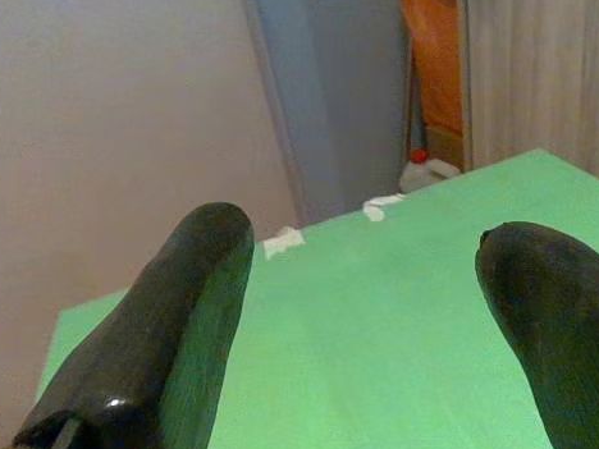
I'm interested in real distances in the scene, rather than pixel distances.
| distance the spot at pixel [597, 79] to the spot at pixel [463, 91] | 23.9 cm. |
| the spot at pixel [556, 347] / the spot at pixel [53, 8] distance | 82.3 cm. |
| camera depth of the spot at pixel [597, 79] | 61.2 cm. |
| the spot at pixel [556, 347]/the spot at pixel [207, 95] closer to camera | The spot at pixel [556, 347]. |
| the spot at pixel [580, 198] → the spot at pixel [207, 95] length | 60.9 cm. |
